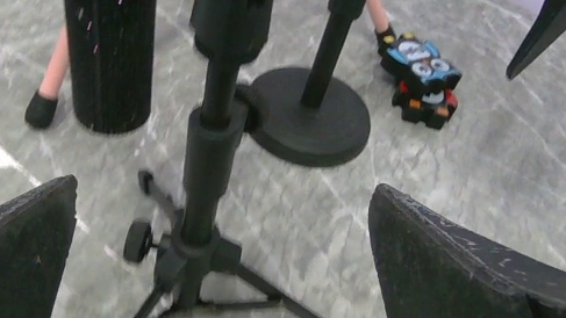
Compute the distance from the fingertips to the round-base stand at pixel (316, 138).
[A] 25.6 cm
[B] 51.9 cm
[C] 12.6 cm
[A] 25.6 cm
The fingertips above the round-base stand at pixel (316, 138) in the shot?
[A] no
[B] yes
[A] no
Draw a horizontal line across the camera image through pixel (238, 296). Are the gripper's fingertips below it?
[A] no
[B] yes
[A] no
